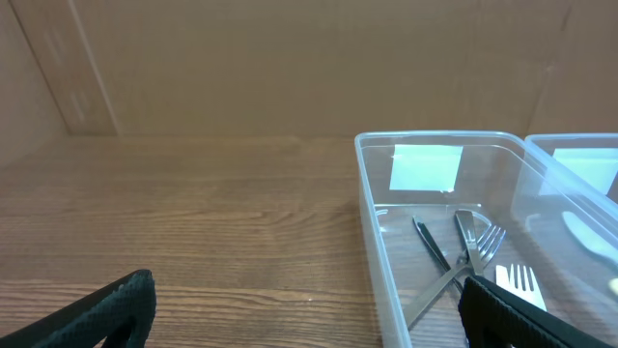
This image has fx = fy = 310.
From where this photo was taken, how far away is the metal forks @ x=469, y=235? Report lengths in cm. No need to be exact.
That's 35 cm.

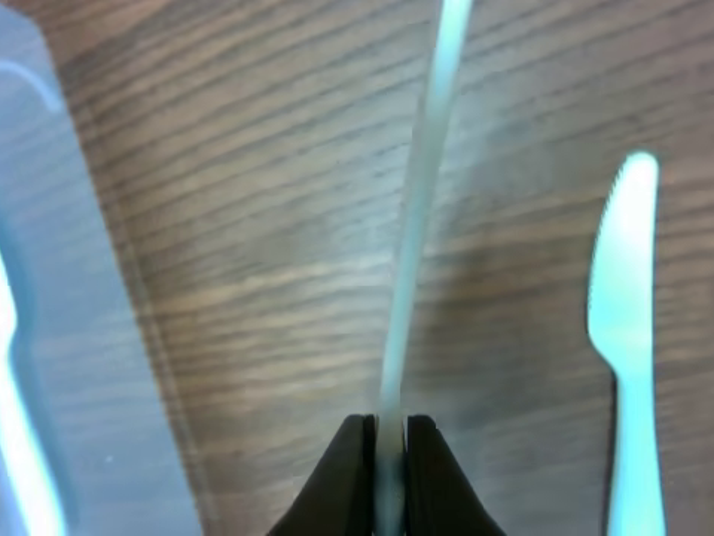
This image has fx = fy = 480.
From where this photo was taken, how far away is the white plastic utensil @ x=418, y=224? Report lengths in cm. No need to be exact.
That's 19 cm.

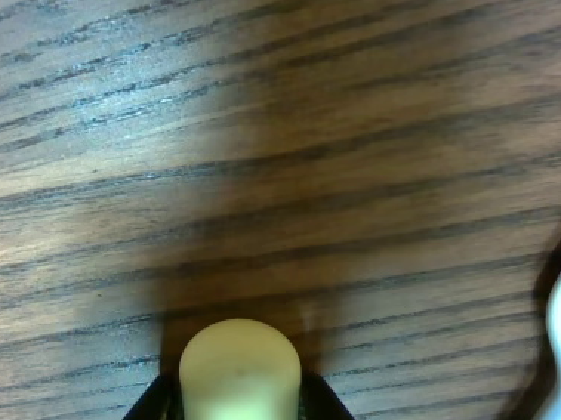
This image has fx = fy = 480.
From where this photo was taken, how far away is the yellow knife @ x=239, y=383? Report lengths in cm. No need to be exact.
That's 8 cm.

